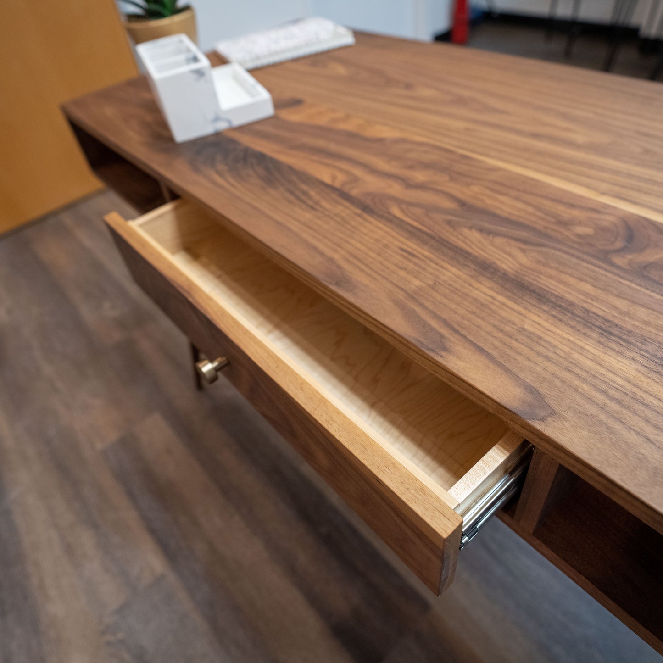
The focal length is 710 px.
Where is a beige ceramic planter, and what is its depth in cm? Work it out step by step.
Location: (162, 26)
Endpoints: (126, 30), (195, 23)
Size in pixels = √((195 − 126)² + (30 − 23)²) = 69 px
True size ≈ 13.1 cm
Depth = focal length × true size ÷ size in pixels = 710 × 13.1 ÷ 69 = 134.8 cm
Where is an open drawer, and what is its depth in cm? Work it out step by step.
Location: (331, 387)
Endpoints: (112, 214), (480, 519)
Size in pixels = √((480 − 112)² + (519 − 214)²) = 478 px
True size ≈ 49.3 cm
Depth = focal length × true size ÷ size in pixels = 710 × 49.3 ÷ 478 = 73.2 cm
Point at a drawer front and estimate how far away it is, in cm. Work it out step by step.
Location: (311, 437)
Endpoints: (113, 233), (454, 567)
Size in pixels = √((454 − 113)² + (567 − 233)²) = 477 px
True size ≈ 43.8 cm
Depth = focal length × true size ÷ size in pixels = 710 × 43.8 ÷ 477 = 65.2 cm
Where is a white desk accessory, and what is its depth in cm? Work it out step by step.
Location: (286, 42)
Endpoints: (218, 52), (351, 30)
Size in pixels = √((351 − 218)² + (52 − 30)²) = 135 px
True size ≈ 23.4 cm
Depth = focal length × true size ÷ size in pixels = 710 × 23.4 ÷ 135 = 123.1 cm
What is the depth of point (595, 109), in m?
0.89
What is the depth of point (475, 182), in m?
0.80
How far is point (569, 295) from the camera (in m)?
0.65
